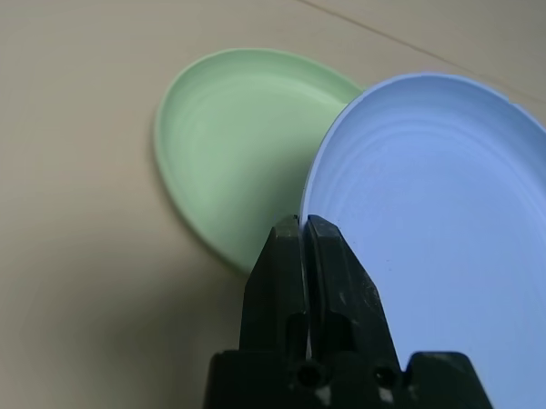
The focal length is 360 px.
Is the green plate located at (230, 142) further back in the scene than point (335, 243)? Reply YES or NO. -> YES.
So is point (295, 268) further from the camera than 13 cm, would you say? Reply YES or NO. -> NO.
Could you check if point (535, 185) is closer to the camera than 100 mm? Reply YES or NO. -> NO.
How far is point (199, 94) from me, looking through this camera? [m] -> It's roughly 0.258 m from the lens.
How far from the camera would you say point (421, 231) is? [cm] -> The depth is 16.6 cm.
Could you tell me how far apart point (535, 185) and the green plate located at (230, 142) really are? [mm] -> I'd say 184 mm.
